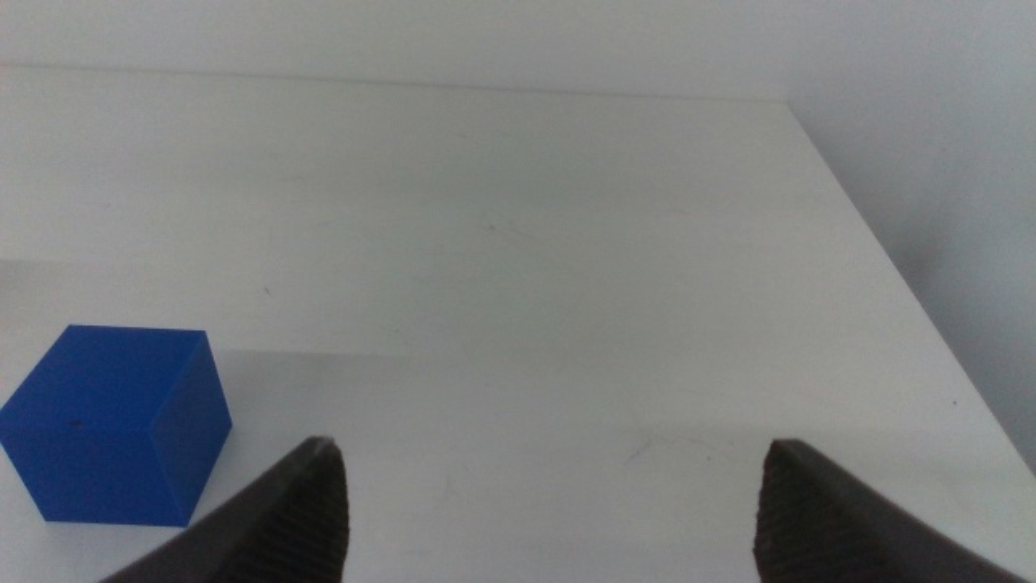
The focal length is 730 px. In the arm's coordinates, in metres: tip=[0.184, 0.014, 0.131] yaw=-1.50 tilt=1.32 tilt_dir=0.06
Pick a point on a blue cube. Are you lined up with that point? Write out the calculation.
Blue cube: at (114, 415)
Where the gripper would land, going straight down: below the image
Gap right in the image ≈ -0.134 m
Gap up in the image ≈ 0.094 m
Image right, in the arm's axes = (cos(yaw), sin(yaw)) = (cos(-1.50), sin(-1.50)) = (0.071, -0.997)
Image up, in the arm's axes = (-sin(yaw), cos(yaw)) = (0.997, 0.071)
Move = gap right × image right + gap up × image up = -0.134 × (0.071, -0.997) + 0.094 × (0.997, 0.071) = (0.084, 0.140) m
New position = tip + move = (0.184, 0.014) + (0.084, 0.140) = (0.268, 0.154) m
Distance to move = √(0.084² + 0.140²) = 0.163 m
Lined up (within 0.02 m)? 0.163 ≥ 0.02, so no
